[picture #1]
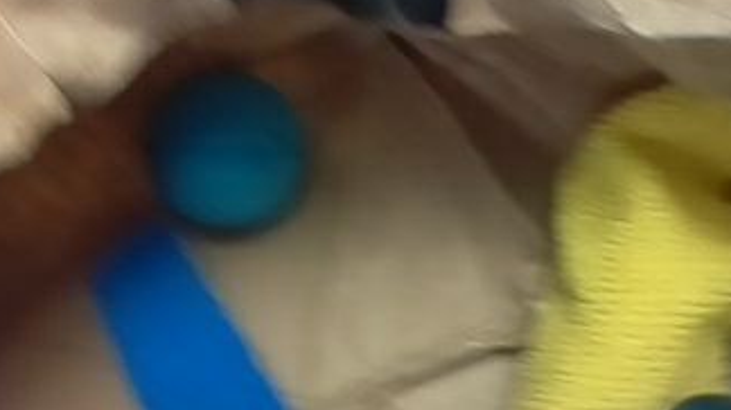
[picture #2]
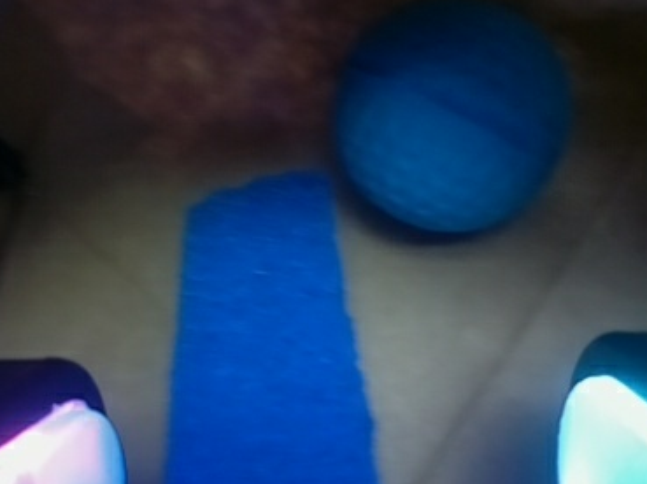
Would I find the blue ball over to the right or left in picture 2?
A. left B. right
B

